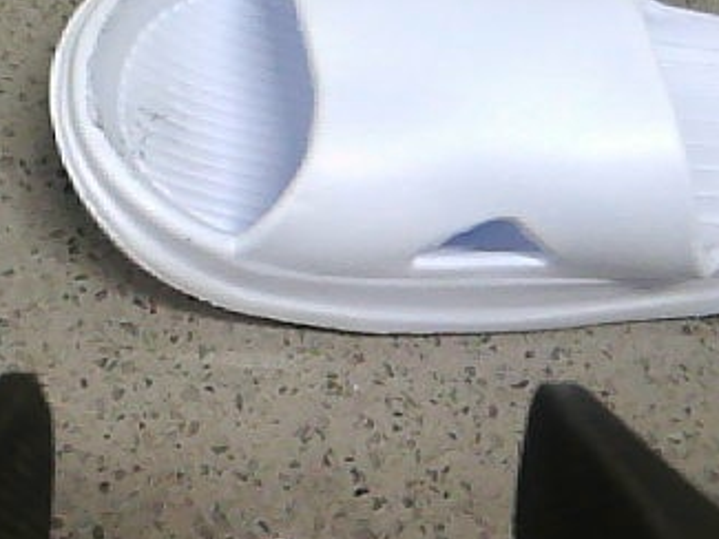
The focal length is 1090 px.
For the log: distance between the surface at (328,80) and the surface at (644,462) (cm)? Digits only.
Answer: 13.0
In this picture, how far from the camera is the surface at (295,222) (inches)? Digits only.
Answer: 8.2
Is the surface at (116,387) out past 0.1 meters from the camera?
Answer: Yes.
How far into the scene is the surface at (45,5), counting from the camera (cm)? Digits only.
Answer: 25.0
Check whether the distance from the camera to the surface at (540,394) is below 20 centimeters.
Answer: Yes.
